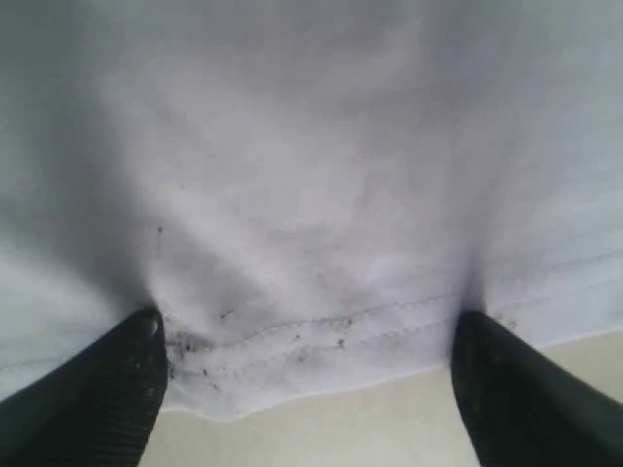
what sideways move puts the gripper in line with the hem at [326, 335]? 0.005 meters right
